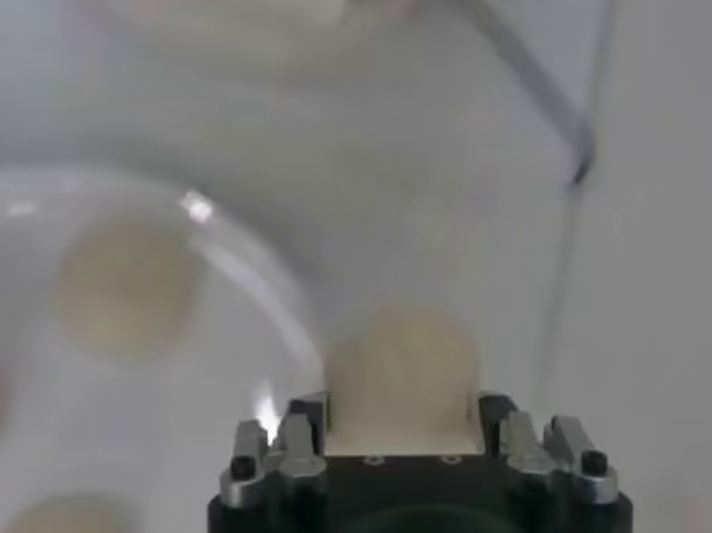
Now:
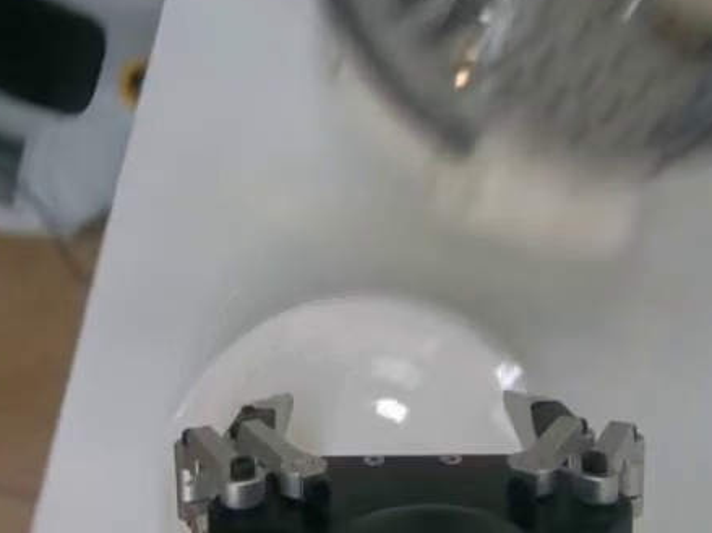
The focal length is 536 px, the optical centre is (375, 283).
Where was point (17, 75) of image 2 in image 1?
out of view
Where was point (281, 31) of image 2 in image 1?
out of view
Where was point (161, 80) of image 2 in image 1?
out of view
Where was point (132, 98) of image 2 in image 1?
out of view
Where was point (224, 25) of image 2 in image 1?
out of view
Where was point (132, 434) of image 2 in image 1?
out of view
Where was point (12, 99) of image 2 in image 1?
out of view
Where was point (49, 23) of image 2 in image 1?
out of view
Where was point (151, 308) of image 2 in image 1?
out of view
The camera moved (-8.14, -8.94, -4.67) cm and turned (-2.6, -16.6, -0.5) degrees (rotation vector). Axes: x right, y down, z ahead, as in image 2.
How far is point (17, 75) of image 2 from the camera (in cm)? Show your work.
In image 1: out of view, so can't triangulate
Estimated depth ≈ 82.3 cm
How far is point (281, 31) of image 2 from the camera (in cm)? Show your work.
In image 1: out of view, so can't triangulate
Estimated depth ≈ 41.8 cm
